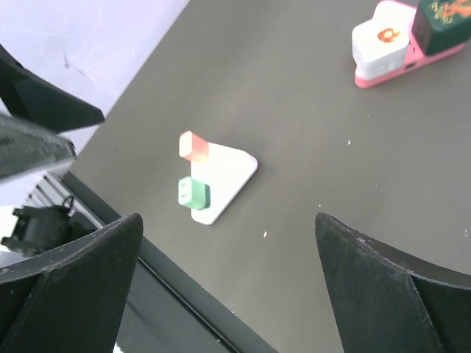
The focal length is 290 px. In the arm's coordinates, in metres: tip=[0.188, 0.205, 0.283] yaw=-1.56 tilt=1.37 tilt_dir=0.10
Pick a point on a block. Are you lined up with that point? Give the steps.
Block: at (193, 147)
Where the gripper would land, going straight down: (318, 284)
Gap right in the picture: about -0.157 m
Gap up in the picture: about 0.207 m
Picture right, in the arm's axes = (cos(yaw), sin(yaw)) = (cos(-1.56), sin(-1.56)) = (0.011, -1.000)
Picture up, in the arm's axes = (-sin(yaw), cos(yaw)) = (1.000, 0.011)
Move = gap right * picture right + gap up * picture up = -0.157 * (0.011, -1.000) + 0.207 * (1.000, 0.011) = (0.205, 0.159) m
Goal = tip + move = (0.188, 0.205) + (0.205, 0.159) = (0.393, 0.364) m
Length of the move = sqrt(0.205^2 + 0.159^2) = 0.259 m
Lined up (within 0.02 m)? 0.259 >= 0.02, so no
